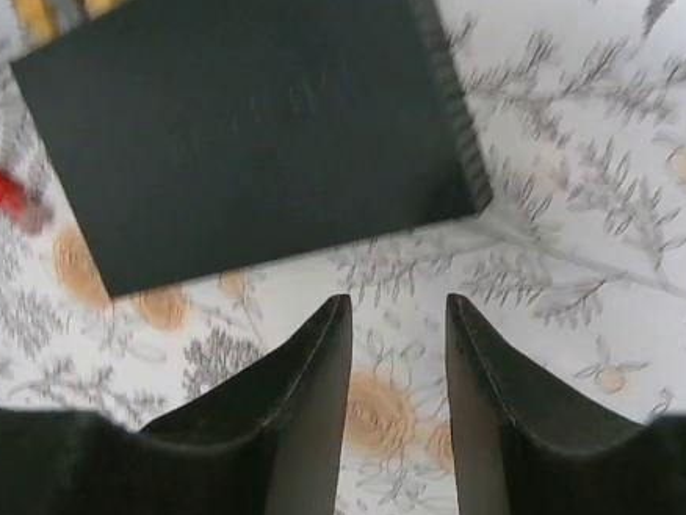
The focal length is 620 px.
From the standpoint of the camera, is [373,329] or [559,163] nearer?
[559,163]

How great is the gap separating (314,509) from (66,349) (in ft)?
0.875

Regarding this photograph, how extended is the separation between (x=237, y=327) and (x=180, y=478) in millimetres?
223

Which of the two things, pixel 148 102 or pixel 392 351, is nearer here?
pixel 148 102

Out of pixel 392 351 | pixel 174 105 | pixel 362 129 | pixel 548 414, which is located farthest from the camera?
pixel 392 351

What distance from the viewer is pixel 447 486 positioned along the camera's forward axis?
249mm

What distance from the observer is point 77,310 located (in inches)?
12.12

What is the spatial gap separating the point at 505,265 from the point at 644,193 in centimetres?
5.1

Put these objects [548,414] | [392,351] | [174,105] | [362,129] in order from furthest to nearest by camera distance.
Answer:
[392,351] → [174,105] → [362,129] → [548,414]

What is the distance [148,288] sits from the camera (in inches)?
9.68

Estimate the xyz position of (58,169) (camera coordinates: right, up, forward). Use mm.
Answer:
(-108, 34, 245)

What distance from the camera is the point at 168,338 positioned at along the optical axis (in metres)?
0.288

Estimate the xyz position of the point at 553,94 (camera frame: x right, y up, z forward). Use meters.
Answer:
(0.064, 0.050, 0.181)

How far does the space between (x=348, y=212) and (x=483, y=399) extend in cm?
11.9

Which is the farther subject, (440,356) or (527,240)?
(440,356)

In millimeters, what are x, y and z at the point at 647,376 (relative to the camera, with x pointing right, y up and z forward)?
(101, -40, 198)

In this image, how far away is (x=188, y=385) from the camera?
11.50 inches

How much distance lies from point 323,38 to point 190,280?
0.105 meters

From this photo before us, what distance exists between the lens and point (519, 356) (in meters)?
0.101

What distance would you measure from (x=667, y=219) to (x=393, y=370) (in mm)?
115

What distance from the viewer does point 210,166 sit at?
21.3cm

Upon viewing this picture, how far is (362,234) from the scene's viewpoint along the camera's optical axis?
0.197 m

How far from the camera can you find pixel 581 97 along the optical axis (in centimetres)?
17.7
